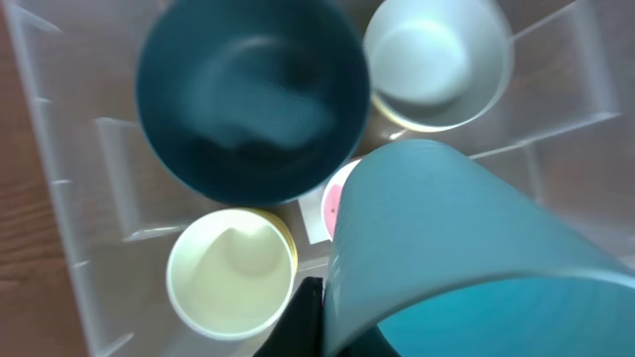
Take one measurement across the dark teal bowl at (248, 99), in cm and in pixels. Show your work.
Actual size ~ 16.1 cm
Edges: (136, 103), (368, 103)
Size in pixels = 368 - 136 = 232 px
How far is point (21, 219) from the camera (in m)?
0.32
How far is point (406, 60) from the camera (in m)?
0.30
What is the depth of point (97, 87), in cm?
32.4
